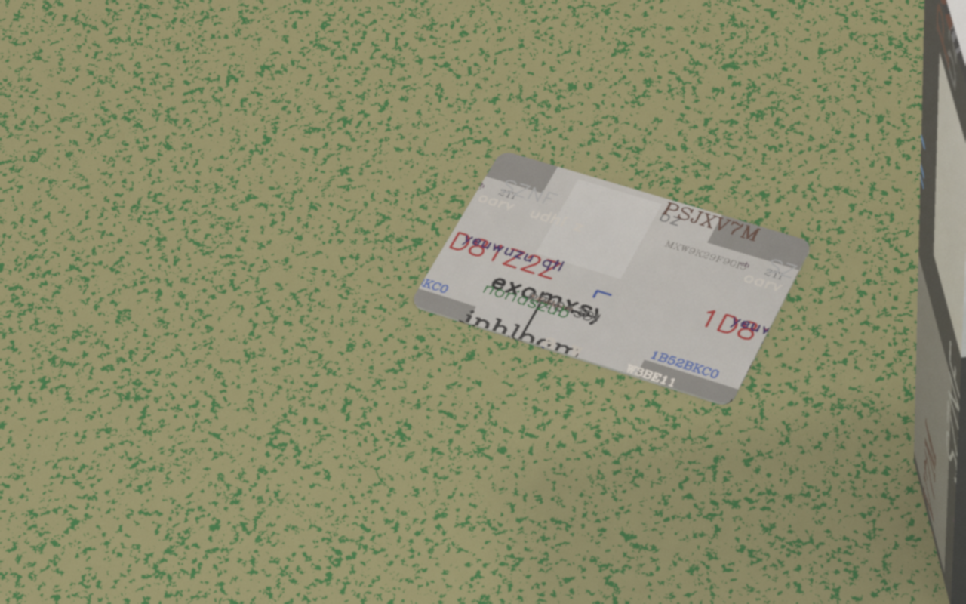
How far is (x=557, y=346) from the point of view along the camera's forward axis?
73.9cm

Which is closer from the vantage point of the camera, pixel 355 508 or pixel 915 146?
pixel 355 508

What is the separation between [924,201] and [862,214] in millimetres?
128

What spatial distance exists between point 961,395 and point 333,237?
0.205 m

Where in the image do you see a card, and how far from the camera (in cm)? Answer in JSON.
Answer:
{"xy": [613, 277], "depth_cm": 75.0}

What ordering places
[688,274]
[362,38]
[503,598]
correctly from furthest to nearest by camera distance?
[362,38], [688,274], [503,598]

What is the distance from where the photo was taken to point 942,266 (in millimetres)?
615

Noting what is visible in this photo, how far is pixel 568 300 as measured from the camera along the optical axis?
2.452 feet

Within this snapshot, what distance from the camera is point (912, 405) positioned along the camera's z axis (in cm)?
71.9

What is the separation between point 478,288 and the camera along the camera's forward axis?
0.753 m

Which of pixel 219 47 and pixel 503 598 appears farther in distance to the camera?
pixel 219 47

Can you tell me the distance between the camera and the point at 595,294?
748 millimetres

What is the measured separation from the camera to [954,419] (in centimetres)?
63.2

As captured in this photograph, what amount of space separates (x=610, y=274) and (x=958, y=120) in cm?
19.4

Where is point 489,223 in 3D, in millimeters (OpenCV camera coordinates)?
(2, -20, 765)

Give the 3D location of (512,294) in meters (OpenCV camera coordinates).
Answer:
(0.007, -0.002, 0.750)

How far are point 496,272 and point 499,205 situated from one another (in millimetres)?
22

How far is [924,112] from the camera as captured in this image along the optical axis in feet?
1.996
